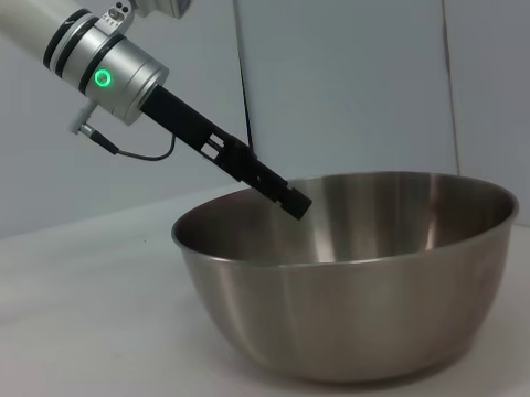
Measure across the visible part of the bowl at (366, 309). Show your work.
Real size ≈ 18.2 cm
Opposite edges: (196, 288), (504, 268)
Size in pixels = √((504 - 196)² + (288 - 268)²) = 309 px
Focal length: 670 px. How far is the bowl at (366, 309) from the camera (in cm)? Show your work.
Distance from the camera = focal length × real size / size in pixels = 670 × 18.2 / 309 = 39.5 cm
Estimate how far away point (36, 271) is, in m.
0.706
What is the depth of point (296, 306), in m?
0.368
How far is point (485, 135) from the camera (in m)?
0.675
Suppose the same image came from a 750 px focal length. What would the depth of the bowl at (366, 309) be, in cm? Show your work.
Distance from the camera = focal length × real size / size in pixels = 750 × 18.2 / 309 = 44.2 cm
